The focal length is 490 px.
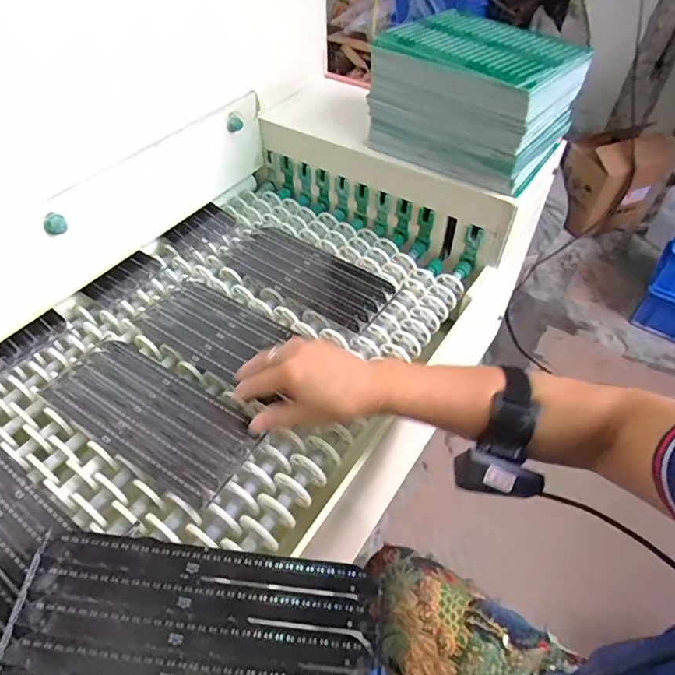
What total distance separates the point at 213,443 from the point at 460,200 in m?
0.425

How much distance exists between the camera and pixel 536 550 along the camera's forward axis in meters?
1.235

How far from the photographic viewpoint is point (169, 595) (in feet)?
1.059

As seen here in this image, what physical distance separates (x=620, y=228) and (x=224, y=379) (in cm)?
197.3

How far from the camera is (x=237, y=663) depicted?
0.305m

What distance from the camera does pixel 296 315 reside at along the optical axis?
0.599 metres

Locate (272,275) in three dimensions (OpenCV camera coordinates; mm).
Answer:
(-86, -82, 632)

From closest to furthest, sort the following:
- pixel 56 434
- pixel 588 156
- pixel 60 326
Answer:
1. pixel 56 434
2. pixel 60 326
3. pixel 588 156

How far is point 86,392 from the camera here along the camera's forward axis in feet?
1.669

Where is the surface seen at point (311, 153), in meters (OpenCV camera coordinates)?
(-0.040, -0.278, 0.721)

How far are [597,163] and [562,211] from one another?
0.887ft

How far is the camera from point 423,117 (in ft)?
1.917

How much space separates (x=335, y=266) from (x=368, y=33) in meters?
2.087

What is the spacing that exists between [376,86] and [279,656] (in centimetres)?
59.8

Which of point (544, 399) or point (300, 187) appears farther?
point (300, 187)

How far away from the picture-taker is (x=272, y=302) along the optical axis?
619 mm

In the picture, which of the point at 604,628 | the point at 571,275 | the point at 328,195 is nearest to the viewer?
the point at 328,195

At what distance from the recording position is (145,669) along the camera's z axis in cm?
30.3

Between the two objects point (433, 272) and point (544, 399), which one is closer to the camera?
point (544, 399)

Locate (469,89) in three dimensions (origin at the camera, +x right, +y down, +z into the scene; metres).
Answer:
(0.144, -0.272, 0.523)

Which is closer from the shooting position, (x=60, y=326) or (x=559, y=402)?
(x=559, y=402)

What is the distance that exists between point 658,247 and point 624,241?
121 millimetres

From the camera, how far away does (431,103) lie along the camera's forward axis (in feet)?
1.846
